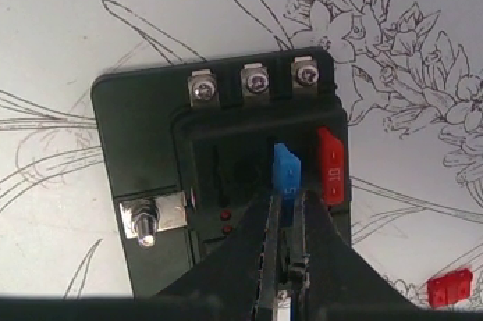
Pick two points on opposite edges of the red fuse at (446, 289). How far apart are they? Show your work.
True span ≈ 1.8 cm
Endpoints: (428, 295), (471, 282)
Apparent span = √((471 - 428)² + (295 - 282)²) = 45 px
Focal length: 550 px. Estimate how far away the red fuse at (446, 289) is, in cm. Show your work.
Depth = focal length × true span / apparent span = 550 × 1.8 / 45 = 22.0 cm
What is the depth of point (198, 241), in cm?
16.2
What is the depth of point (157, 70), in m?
0.153
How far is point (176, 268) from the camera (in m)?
0.172
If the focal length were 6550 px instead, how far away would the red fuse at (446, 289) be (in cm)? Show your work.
Depth = focal length × true span / apparent span = 6550 × 1.8 / 45 = 262.0 cm
